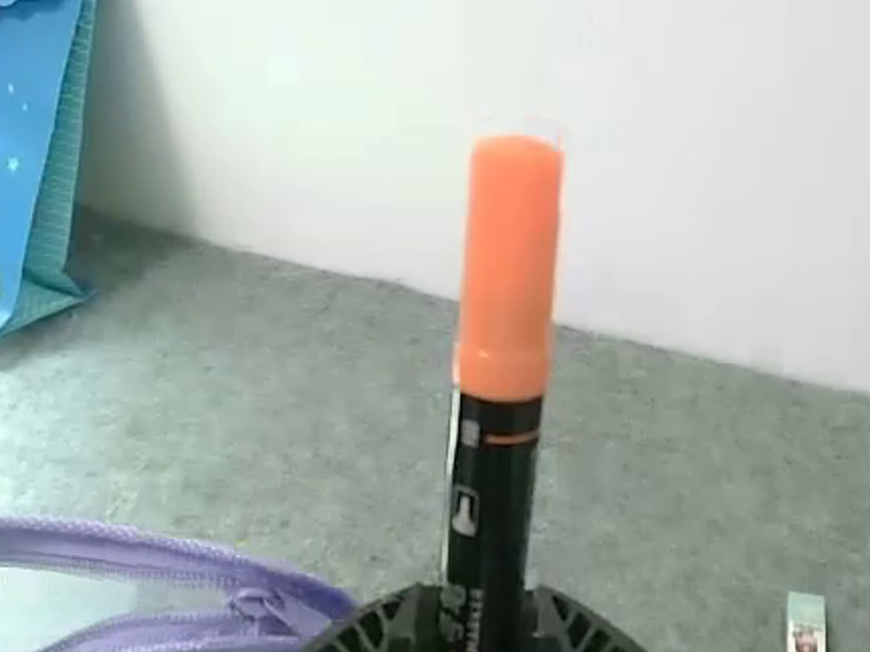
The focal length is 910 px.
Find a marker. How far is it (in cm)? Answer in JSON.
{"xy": [509, 271], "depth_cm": 10.7}
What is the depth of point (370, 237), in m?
0.62
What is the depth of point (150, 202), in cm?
68.3
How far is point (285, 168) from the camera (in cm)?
61.2
